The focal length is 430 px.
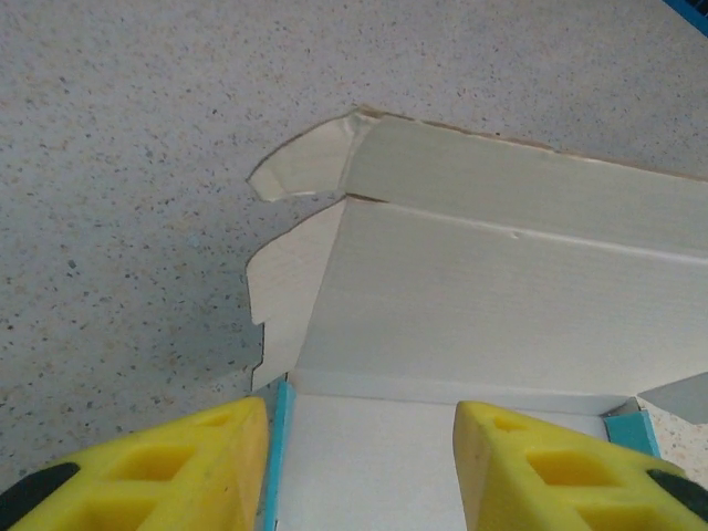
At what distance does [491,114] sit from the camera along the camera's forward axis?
0.366 m

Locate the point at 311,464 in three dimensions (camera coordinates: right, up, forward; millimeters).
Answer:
(-21, -99, 213)

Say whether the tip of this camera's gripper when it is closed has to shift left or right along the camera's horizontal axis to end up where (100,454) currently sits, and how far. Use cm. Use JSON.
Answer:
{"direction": "left", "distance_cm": 4.1}

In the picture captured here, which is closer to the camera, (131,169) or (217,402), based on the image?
(217,402)

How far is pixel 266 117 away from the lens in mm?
309

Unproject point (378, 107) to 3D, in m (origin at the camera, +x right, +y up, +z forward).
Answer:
(0.020, 0.124, 0.339)

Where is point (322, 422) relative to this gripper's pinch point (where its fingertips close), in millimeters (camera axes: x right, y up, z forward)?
(-18, -47, 130)

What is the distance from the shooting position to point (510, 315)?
0.487 ft

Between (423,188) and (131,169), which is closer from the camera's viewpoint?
(423,188)

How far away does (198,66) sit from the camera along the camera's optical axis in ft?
1.044

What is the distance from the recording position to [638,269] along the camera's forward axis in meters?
0.120

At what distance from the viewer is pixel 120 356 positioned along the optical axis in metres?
0.216

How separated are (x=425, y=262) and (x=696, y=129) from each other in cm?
46.2

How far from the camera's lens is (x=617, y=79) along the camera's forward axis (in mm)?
436

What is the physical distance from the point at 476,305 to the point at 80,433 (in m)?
0.188

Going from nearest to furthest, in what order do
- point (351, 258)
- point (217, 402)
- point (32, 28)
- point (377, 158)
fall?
point (377, 158), point (351, 258), point (217, 402), point (32, 28)

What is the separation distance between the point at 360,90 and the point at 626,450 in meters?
0.327

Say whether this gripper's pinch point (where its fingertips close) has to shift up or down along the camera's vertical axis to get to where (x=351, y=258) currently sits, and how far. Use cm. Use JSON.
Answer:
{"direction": "up", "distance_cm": 3.6}

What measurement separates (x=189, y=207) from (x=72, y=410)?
0.126 meters

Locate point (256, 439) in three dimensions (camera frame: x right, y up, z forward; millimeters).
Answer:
(-19, -35, 85)

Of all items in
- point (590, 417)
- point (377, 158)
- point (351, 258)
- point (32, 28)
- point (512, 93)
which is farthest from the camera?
point (512, 93)

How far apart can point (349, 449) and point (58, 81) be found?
0.983 ft

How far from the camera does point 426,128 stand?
0.075m

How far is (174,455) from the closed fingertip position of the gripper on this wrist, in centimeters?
3.8

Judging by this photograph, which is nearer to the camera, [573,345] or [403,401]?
[573,345]

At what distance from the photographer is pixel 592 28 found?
0.472m

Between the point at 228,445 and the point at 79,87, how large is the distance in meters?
0.310
